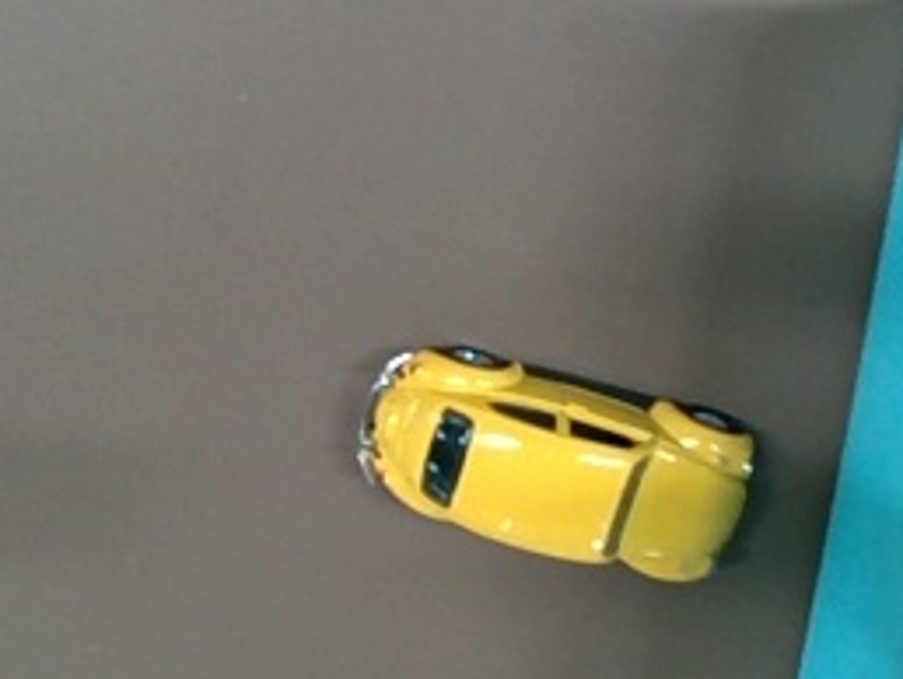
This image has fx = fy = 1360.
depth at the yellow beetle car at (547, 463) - 0.353 m
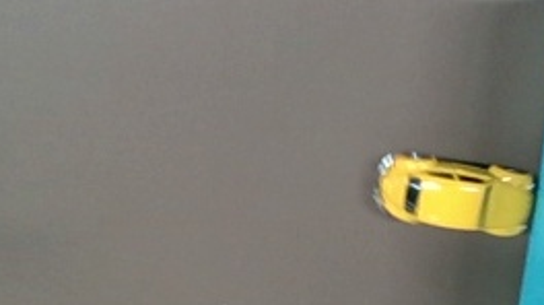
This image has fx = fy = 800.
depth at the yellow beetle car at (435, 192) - 0.543 m
